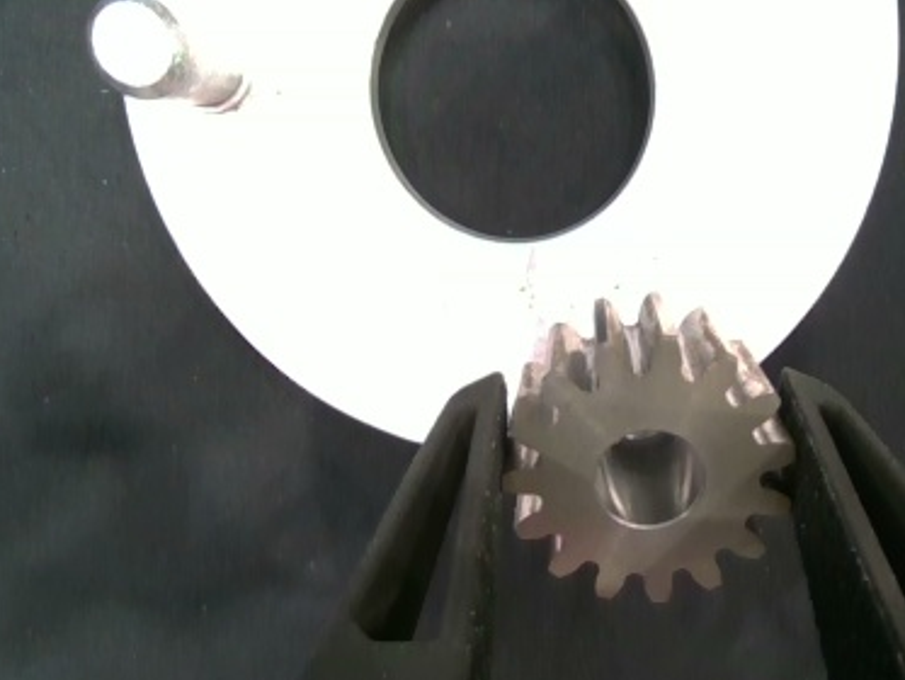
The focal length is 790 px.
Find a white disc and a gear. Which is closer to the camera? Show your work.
White disc: pixel (391, 304), depth ≈ 15.6 cm
Gear: pixel (634, 511), depth ≈ 11.3 cm
Depths: 11.3 < 15.6
Closer: gear
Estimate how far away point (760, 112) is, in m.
0.144
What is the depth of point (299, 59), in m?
0.140
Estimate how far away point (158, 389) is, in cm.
16.6
